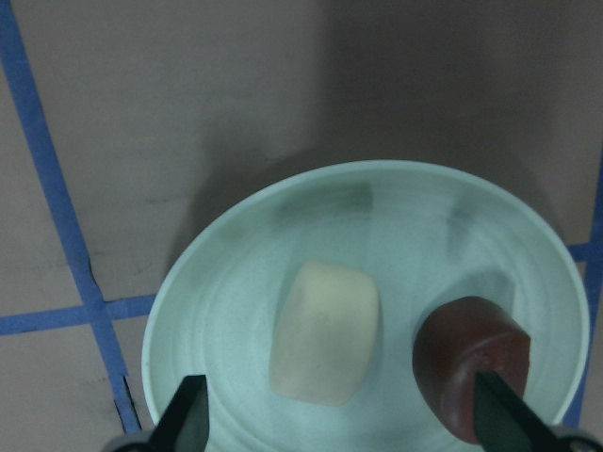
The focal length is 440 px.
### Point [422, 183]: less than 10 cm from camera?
No.

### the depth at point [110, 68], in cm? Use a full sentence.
In camera coordinates, point [110, 68] has a depth of 16.8 cm.

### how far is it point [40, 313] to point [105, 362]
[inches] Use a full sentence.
Taking depth into account, point [40, 313] and point [105, 362] are 1.5 in apart.

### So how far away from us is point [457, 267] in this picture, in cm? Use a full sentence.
The depth of point [457, 267] is 20.4 cm.

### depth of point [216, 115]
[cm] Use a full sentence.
In this image, the depth of point [216, 115] is roughly 17.6 cm.

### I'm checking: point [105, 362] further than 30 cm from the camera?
No.

